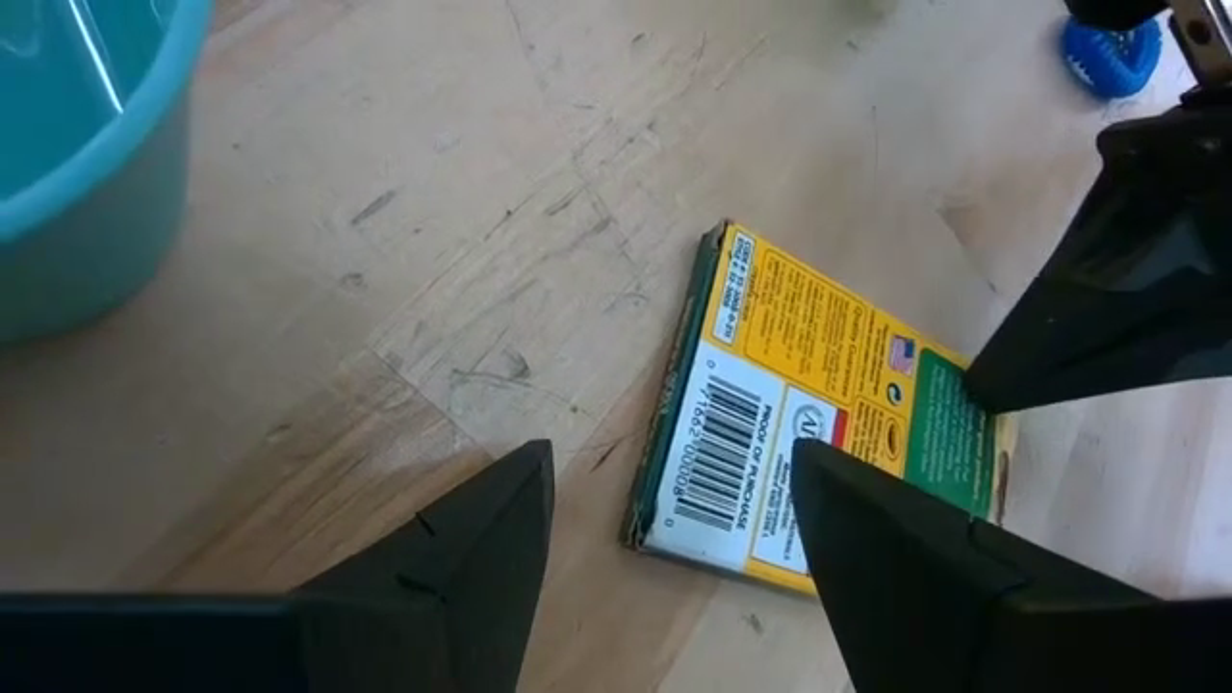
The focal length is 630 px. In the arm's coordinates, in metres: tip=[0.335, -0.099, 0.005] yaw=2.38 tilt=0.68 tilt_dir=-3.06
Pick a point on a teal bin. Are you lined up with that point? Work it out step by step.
Teal bin: pixel (97, 54)
Going straight down, the gripper lands at: (643, 459)
Error right in the image ~ -0.089 m
Error up in the image ~ 0.060 m
Image right, in the arm's axes = (cos(yaw), sin(yaw)) = (cos(2.38), sin(2.38)) = (-0.724, 0.690)
Image up, in the arm's axes = (-sin(yaw), cos(yaw)) = (-0.690, -0.724)
Move = error right * image right + error up * image up = -0.089 * (-0.724, 0.690) + 0.060 * (-0.690, -0.724) = (0.023, -0.105) m
Goal = tip + move = (0.335, -0.099) + (0.023, -0.105) = (0.358, -0.204) m
Distance to move = sqrt(0.023**2 + (-0.105)**2) = 0.107 m
Lined up (within 0.02 m)? 0.107 >= 0.02, so no
